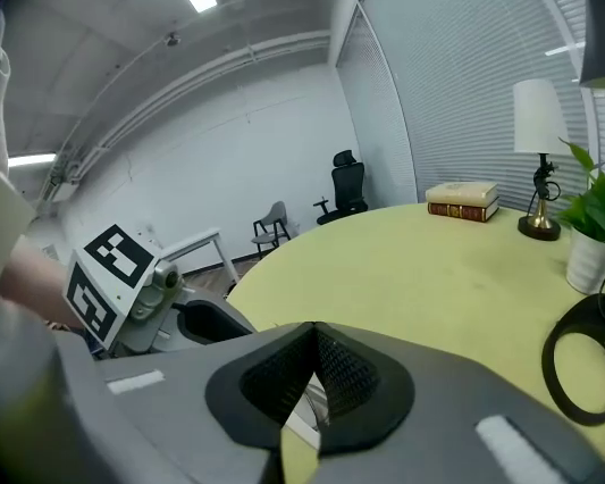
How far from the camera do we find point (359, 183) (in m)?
1.925

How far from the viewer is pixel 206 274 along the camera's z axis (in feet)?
9.434

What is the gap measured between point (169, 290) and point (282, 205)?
2.075m

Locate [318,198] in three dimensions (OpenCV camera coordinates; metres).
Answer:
(0.227, -0.634, 2.421)

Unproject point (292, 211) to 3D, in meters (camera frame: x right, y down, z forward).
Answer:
(-0.156, -0.448, 2.529)

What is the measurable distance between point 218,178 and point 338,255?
8.457ft

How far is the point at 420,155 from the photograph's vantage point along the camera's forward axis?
3.050 ft

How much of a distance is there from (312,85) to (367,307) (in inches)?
108.25

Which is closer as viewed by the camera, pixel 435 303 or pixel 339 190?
pixel 435 303

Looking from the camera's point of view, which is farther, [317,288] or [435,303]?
[317,288]

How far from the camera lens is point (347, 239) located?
22.27 inches

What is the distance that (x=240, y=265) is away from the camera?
8.853ft

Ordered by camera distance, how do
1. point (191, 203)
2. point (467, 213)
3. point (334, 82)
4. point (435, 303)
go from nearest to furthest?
point (435, 303), point (467, 213), point (334, 82), point (191, 203)

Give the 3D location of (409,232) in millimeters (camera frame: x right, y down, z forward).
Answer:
(325, -28, 466)

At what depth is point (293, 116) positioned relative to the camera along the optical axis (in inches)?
79.92

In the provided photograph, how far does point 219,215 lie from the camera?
2592mm

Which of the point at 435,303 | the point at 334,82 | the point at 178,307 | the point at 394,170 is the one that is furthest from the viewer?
the point at 334,82

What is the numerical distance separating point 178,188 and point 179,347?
3.188 m

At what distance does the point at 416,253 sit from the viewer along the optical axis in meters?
0.355

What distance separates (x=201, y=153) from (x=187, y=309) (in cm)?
292.1

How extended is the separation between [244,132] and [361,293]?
2674 millimetres

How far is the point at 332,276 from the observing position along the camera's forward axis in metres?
0.385
